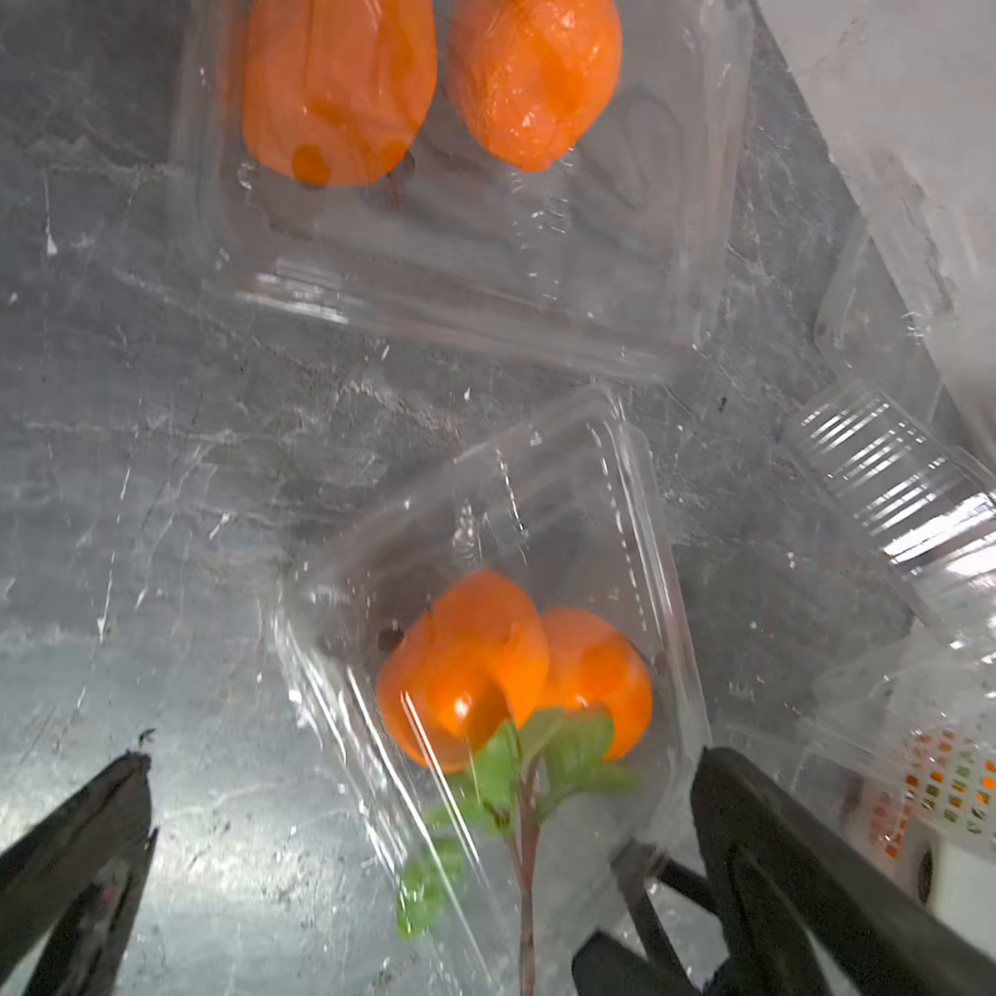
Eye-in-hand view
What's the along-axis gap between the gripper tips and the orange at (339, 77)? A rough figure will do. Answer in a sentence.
Looking down the gripper's axis, the fingertips are behind the orange at (339, 77) by 10 centimeters.
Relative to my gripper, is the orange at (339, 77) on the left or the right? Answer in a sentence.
To grasp the orange at (339, 77), the jaws have to slide left.
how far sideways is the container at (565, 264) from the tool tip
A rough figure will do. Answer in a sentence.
The left/right gap between the gripper fingers and the container at (565, 264) measures 6 centimeters right.
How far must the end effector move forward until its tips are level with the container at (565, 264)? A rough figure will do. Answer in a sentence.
The forward offset of the container at (565, 264) from the gripper's fingertips along the gripper's pointing direction is 20 centimeters.
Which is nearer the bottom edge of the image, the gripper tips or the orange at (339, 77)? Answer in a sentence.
The gripper tips are closer to the bottom edge than the orange at (339, 77).
